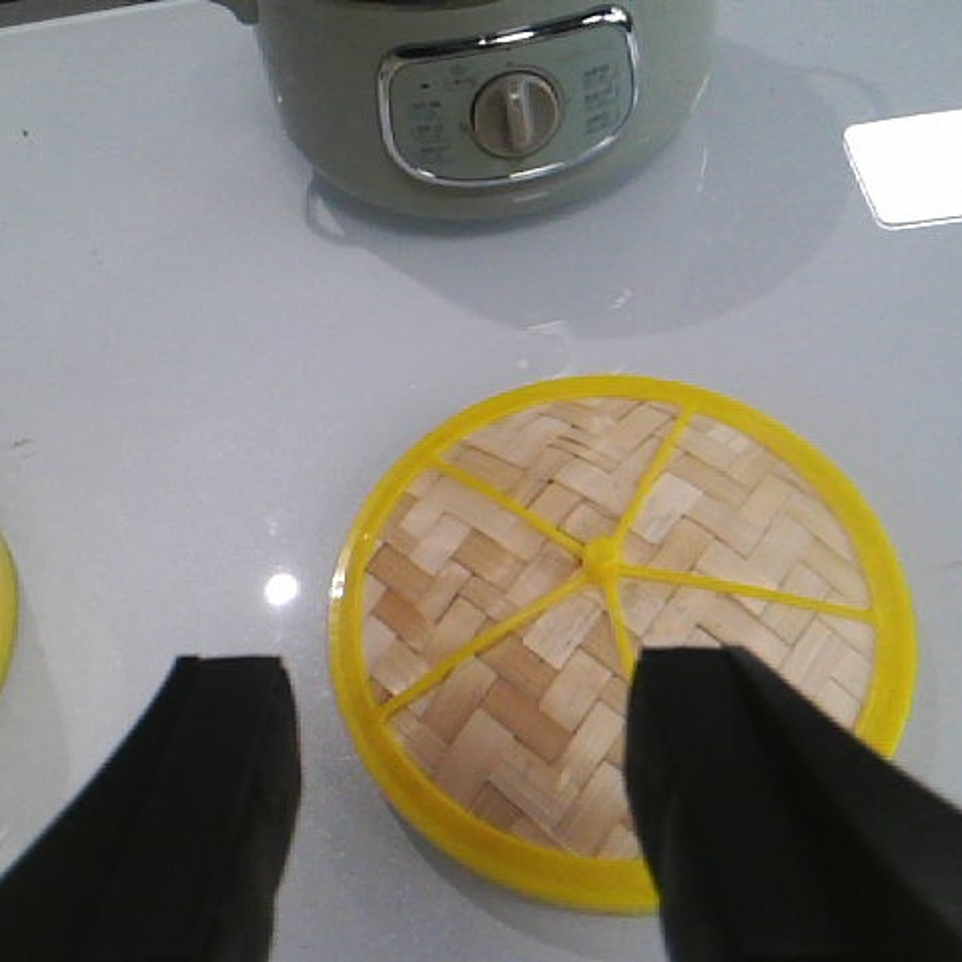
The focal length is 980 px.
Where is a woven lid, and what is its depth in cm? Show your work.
Location: (584, 522)
Opposite edges: (377, 779), (838, 473)
Apparent size = √((838 − 377)² + (779 − 473)²) = 553 px
Real size ≈ 22.0 cm
Distance from the camera = focal length × real size / apparent size = 980 × 22.0 / 553 = 39.0 cm
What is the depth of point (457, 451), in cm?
43.3
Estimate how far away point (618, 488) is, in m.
0.397
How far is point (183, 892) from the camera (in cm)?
7.4
